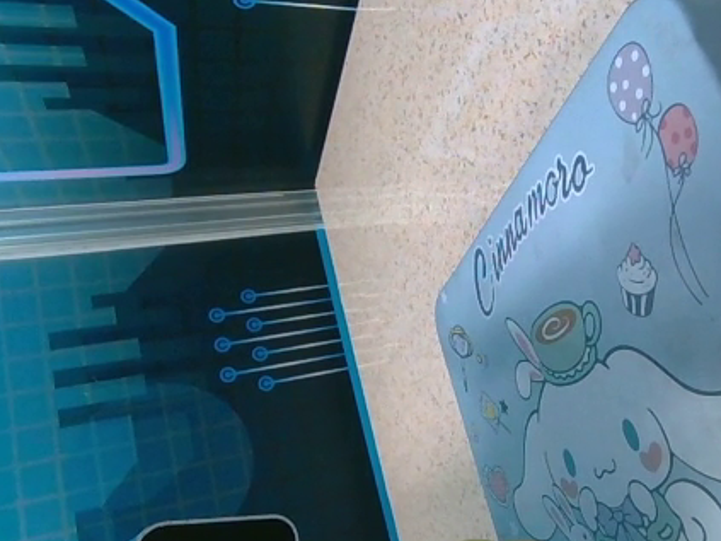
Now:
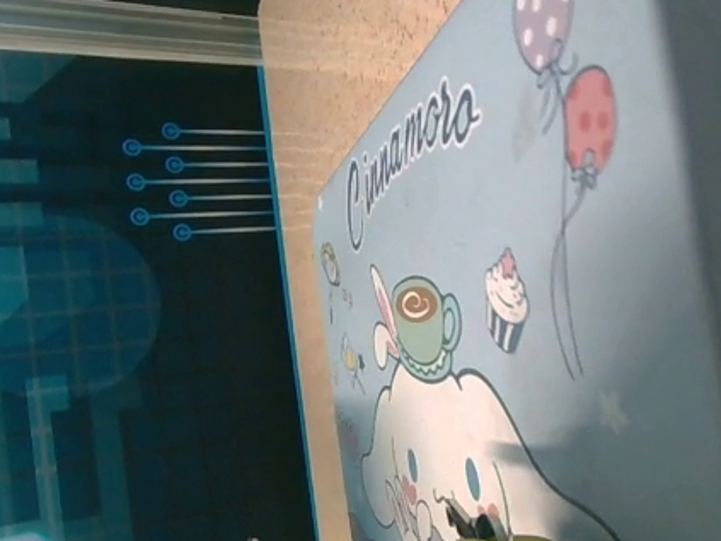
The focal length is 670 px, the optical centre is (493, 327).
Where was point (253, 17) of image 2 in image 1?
[310, 190]
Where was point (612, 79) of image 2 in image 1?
[689, 106]
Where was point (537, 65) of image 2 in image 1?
[633, 119]
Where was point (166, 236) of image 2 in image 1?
[252, 389]
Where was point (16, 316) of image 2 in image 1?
[128, 479]
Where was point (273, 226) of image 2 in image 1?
[345, 366]
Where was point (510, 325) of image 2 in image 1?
[643, 295]
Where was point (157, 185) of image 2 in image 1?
[241, 344]
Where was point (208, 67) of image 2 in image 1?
[275, 237]
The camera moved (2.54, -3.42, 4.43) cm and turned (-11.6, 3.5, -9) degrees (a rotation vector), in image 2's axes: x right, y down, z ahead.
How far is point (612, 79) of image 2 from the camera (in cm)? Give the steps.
In image 1: (689, 106)
Lens distortion: small
Without the rotation = (689, 106) rotated by (11.6, -3.5, 9) degrees = (706, -17)
Parallax in y = -17 - 79 = -96 px
Pixels from centre = -17 - 327 = -344 px
Depth = (focal length * move down - pixels from centre * move ahead) / parallax = (670 * (-3.42) - (-344) * 4.43) / (-96) = (-2291.4 - (-1523.92)) / (-96) = -767.48 / (-96) = 8.0 cm
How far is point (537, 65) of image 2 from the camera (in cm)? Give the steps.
In image 1: (633, 119)
Lens distortion: small
Without the rotation = (633, 119) rotated by (11.6, -3.5, 9) degrees = (645, -13)
Parallax in x = 645 - 537 = 108 px
Pixels from centre = 645 - 493 = 152 px
Depth = (focal length * move right - pixels from centre * move ahead) / parallax = (670 * 2.54 - 152 * 4.43) / 108 = (1701.8 - 673.36) / 108 = 1028.44 / 108 = 9.5 cm
